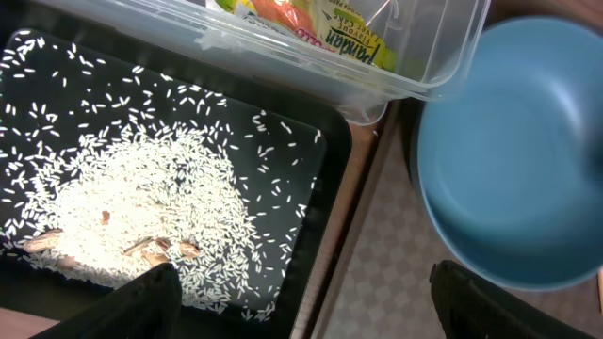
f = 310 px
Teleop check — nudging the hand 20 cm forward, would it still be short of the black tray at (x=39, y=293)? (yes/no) no
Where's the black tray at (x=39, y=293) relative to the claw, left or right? left
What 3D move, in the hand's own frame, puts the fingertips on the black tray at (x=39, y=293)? 18.9 cm to the left, then 10.2 cm down, then 8.4 cm forward
